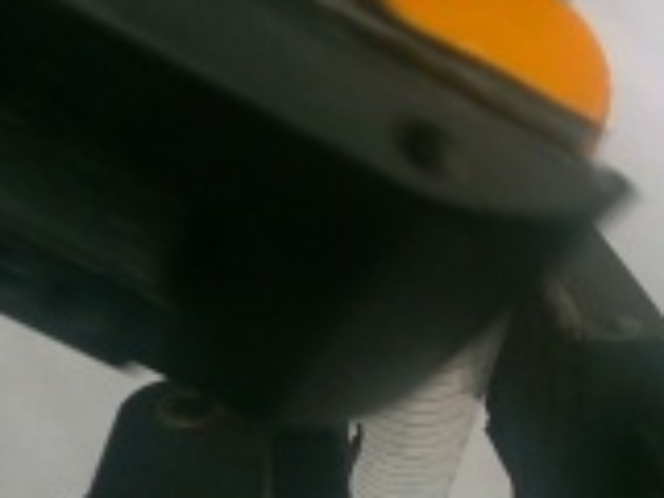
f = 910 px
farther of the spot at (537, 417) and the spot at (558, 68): The spot at (537, 417).
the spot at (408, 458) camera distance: 11.9 centimetres.
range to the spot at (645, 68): 25.9 centimetres.
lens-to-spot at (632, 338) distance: 8.7 centimetres.
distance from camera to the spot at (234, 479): 7.7 centimetres.
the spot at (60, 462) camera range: 19.9 centimetres.
